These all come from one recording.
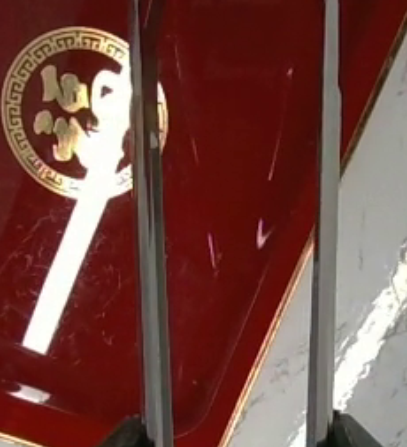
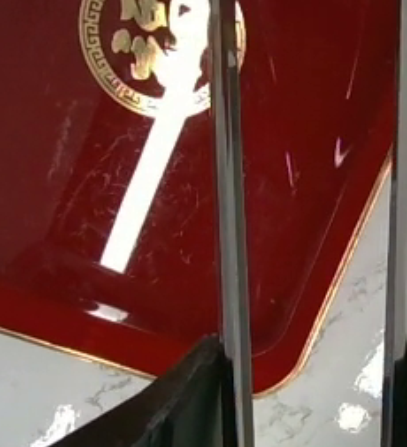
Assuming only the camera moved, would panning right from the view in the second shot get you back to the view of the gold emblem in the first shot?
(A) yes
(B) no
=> (A)
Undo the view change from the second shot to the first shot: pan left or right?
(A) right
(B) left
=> (B)
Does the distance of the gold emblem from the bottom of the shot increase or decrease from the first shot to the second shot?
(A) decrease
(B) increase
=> (B)
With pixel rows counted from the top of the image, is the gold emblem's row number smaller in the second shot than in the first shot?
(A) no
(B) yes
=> (B)
